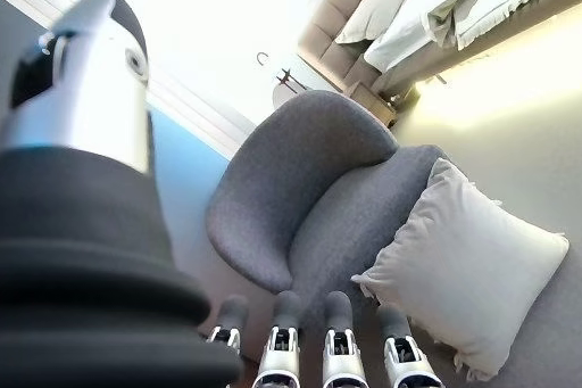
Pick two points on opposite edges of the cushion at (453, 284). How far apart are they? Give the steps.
Real size ≈ 31.9 cm
Edges: (423, 327), (506, 213)
Size in the image = √((506 - 423)² + (327 - 213)²) = 141 px
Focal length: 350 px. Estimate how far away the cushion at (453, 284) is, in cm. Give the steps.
Distance from the camera = focal length × real size / size in the image = 350 × 31.9 / 141 = 79.2 cm
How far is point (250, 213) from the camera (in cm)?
133.1
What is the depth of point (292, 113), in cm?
123.4
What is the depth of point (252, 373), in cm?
151.9
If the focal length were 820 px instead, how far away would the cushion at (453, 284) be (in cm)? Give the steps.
Distance from the camera = focal length × real size / size in the image = 820 × 31.9 / 141 = 185.5 cm
